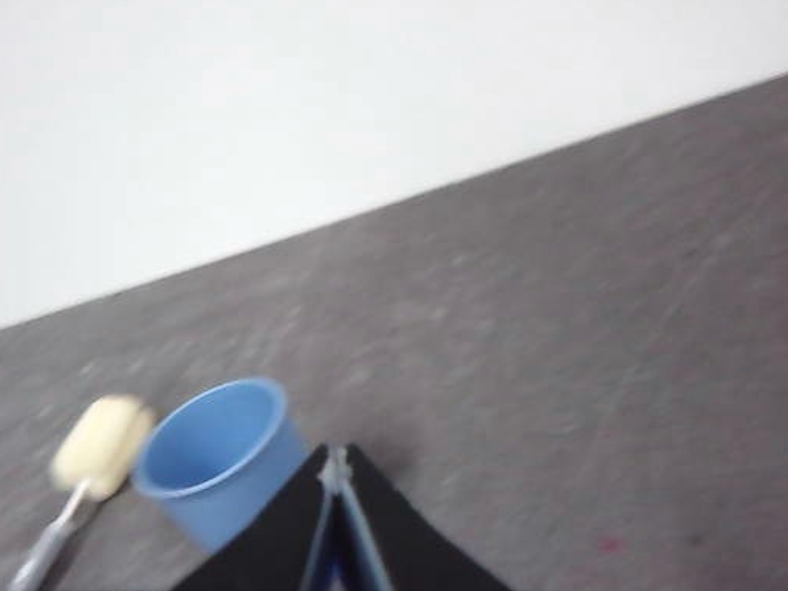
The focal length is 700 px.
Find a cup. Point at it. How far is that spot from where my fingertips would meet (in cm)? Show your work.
Where the fingertips would meet: at (336, 461), depth ≈ 13.4 cm
Cup: at (226, 449), depth ≈ 37.9 cm
Ahead = object depth - fingertip depth = 37.9 - 13.4 = 24.5 cm
Right of the fingertips ≈ -6.0 cm
Down from the fingertips ≈ 4.1 cm
Straight-line distance = √(ahead² + right² + down²) = √(24.5² + (-6.0)² + 4.1²) = 25.6 cm
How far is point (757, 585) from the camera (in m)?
0.290
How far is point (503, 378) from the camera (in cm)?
46.3
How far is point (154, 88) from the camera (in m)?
0.745
